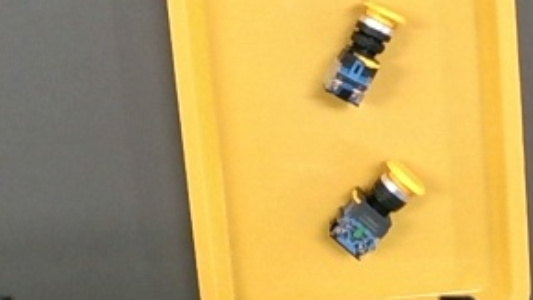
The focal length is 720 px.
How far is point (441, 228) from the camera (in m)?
0.597
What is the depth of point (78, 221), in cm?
60.7
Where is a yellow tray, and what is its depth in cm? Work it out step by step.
Pixel: (265, 10)
Edges: (183, 151), (520, 120)
Size in pixels = sqrt((520 - 183)^2 + (151 - 120)^2) = 338 px
Real size ≈ 26.9 cm
Depth = focal length * real size / size in pixels = 720 * 26.9 / 338 = 57.3 cm
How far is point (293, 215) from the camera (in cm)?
59.9
